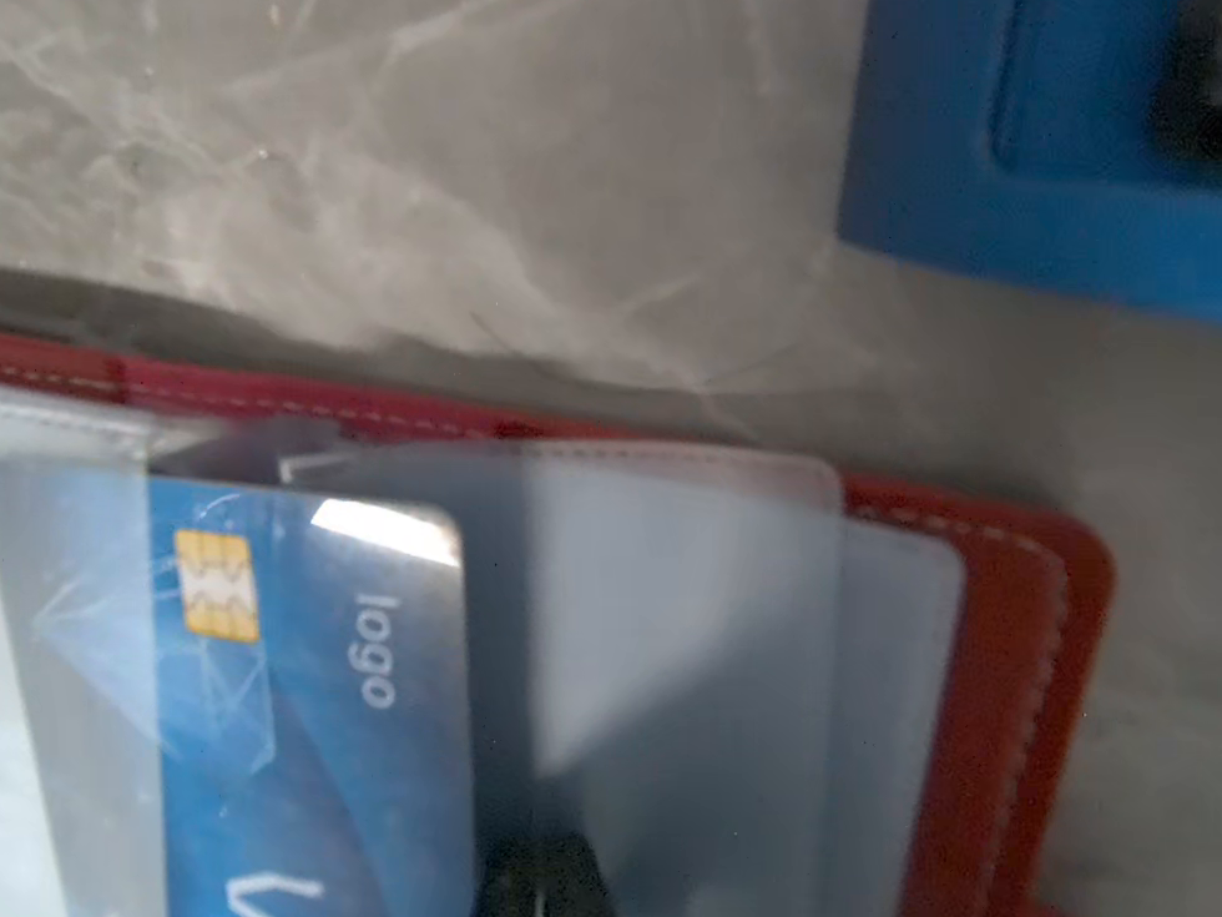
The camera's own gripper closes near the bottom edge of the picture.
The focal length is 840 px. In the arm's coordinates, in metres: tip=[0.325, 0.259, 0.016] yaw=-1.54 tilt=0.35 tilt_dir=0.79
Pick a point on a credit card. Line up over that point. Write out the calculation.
Credit card: pixel (317, 782)
Spot straight below the gripper: (525, 851)
Error right in the picture ≈ -0.022 m
Error up in the picture ≈ 0.013 m
Picture right, in the arm's axes = (cos(yaw), sin(yaw)) = (cos(-1.54), sin(-1.54)) = (0.031, -1.000)
Picture up, in the arm's axes = (-sin(yaw), cos(yaw)) = (1.000, 0.031)
Move = error right × picture right + error up × picture up = -0.022 × (0.031, -1.000) + 0.013 × (1.000, 0.031) = (0.012, 0.022) m
Goal = tip + move = (0.325, 0.259) + (0.012, 0.022) = (0.337, 0.281) m
Length of the move = √(0.012² + 0.022²) = 0.025 m
Already lined up (within 0.02 m)? 0.025 ≥ 0.02, so no
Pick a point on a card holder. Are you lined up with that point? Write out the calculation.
Card holder: pixel (1026, 715)
Spot straight below the gripper: (525, 851)
Error right in the picture ≈ 0.050 m
Error up in the picture ≈ 0.026 m
Picture right, in the arm's axes = (cos(yaw), sin(yaw)) = (cos(-1.54), sin(-1.54)) = (0.031, -1.000)
Picture up, in the arm's axes = (-sin(yaw), cos(yaw)) = (1.000, 0.031)
Move = error right × picture right + error up × picture up = 0.050 × (0.031, -1.000) + 0.026 × (1.000, 0.031) = (0.028, -0.049) m
Goal = tip + move = (0.325, 0.259) + (0.028, -0.049) = (0.353, 0.210) m
Length of the move = √(0.028² + (-0.049)²) = 0.056 m
Lined up (within 0.02 m)? 0.056 ≥ 0.02, so no
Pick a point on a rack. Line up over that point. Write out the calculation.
Rack: pixel (954, 67)
Spot straight below the gripper: (525, 851)
Error right in the picture ≈ 0.034 m
Error up in the picture ≈ 0.079 m
Picture right, in the arm's axes = (cos(yaw), sin(yaw)) = (cos(-1.54), sin(-1.54)) = (0.031, -1.000)
Picture up, in the arm's axes = (-sin(yaw), cos(yaw)) = (1.000, 0.031)
Move = error right × picture right + error up × picture up = 0.034 × (0.031, -1.000) + 0.079 × (1.000, 0.031) = (0.080, -0.032) m
Goal = tip + move = (0.325, 0.259) + (0.080, -0.032) = (0.405, 0.227) m
Length of the move = √(0.080² + (-0.032)²) = 0.086 m
Already lined up (within 0.02 m)? 0.086 ≥ 0.02, so no
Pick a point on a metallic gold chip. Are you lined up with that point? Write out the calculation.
Metallic gold chip: pixel (216, 589)
Spot straight below the gripper: (525, 851)
Error right in the picture ≈ -0.031 m
Error up in the picture ≈ 0.033 m
Picture right, in the arm's axes = (cos(yaw), sin(yaw)) = (cos(-1.54), sin(-1.54)) = (0.031, -1.000)
Picture up, in the arm's axes = (-sin(yaw), cos(yaw)) = (1.000, 0.031)
Move = error right × picture right + error up × picture up = -0.031 × (0.031, -1.000) + 0.033 × (1.000, 0.031) = (0.032, 0.032) m
Goal = tip + move = (0.325, 0.259) + (0.032, 0.032) = (0.357, 0.291) m
Length of the move = √(0.032² + 0.032²) = 0.045 m
Lined up (within 0.02 m)? 0.045 ≥ 0.02, so no
